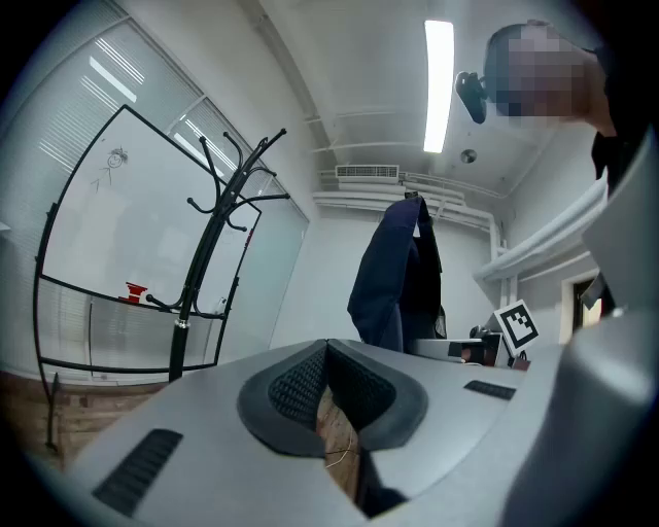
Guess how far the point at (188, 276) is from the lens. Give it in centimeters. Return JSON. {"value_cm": 38.1}
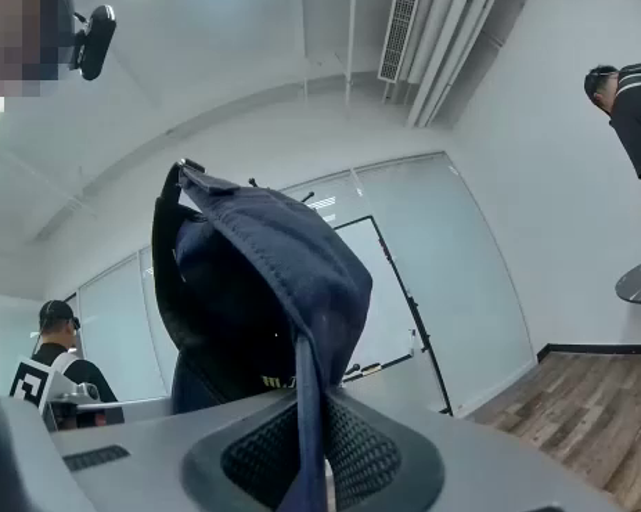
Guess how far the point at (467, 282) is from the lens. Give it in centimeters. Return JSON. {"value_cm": 156.0}
